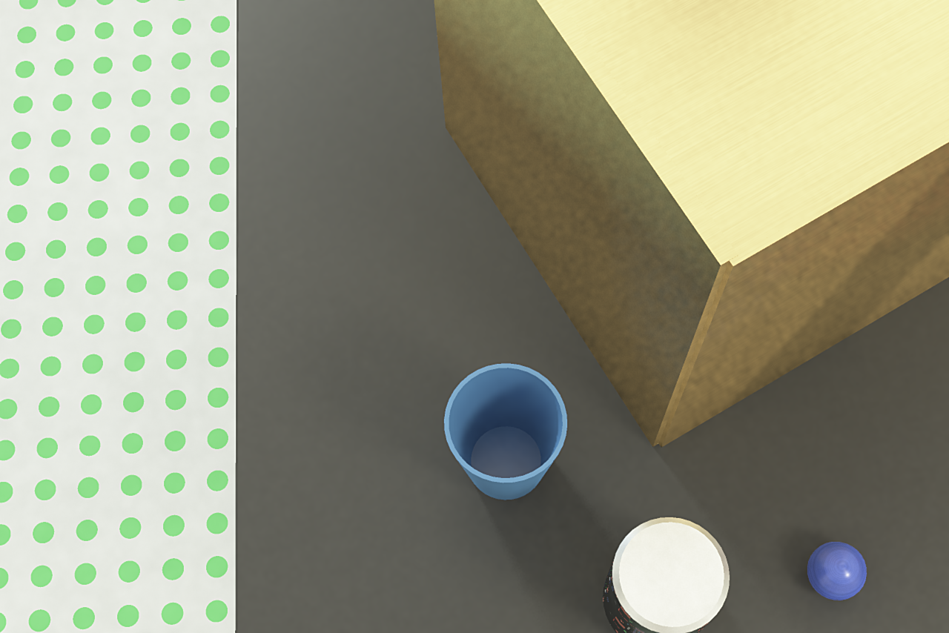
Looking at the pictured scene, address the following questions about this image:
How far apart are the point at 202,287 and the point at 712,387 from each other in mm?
1226

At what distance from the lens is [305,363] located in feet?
3.648

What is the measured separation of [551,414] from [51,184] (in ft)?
4.369

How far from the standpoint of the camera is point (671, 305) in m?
0.852

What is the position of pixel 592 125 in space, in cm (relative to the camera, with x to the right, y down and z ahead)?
(6.4, -10.3, 81.2)

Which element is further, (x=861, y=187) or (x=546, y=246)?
(x=546, y=246)

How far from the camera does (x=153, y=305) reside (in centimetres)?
208.0

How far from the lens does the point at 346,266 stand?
1.136 m

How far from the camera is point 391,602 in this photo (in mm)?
1053

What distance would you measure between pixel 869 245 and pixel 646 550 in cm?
23.8

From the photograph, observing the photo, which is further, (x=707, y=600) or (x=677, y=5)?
(x=707, y=600)

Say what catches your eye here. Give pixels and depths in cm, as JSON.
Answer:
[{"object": "cup", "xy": [506, 428], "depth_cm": 108.8}, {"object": "can", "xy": [666, 579], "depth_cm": 94.5}]

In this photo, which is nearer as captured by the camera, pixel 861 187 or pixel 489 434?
pixel 861 187

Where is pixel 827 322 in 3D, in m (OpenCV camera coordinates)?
(0.238, 0.004, 1.011)

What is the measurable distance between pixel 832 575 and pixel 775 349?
16.1 centimetres

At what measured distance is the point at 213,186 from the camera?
2.137m

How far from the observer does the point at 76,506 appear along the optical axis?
6.532ft

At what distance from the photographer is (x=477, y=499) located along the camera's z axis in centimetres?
107.6
